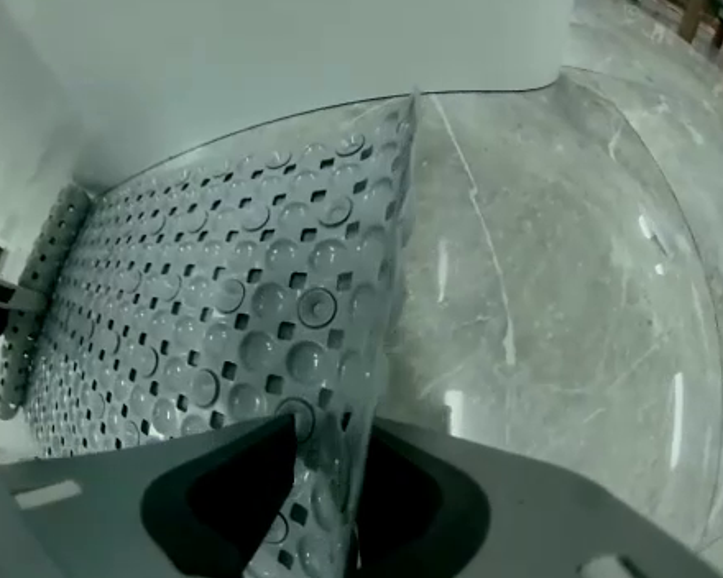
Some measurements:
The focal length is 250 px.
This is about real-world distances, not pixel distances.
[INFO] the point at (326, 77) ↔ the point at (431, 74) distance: 85 millimeters
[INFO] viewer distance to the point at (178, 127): 194 millimeters
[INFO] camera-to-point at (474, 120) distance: 164 millimeters
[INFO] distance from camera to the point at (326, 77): 170 millimeters
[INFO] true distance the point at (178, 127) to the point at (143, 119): 43 millimeters
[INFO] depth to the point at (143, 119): 174 millimeters
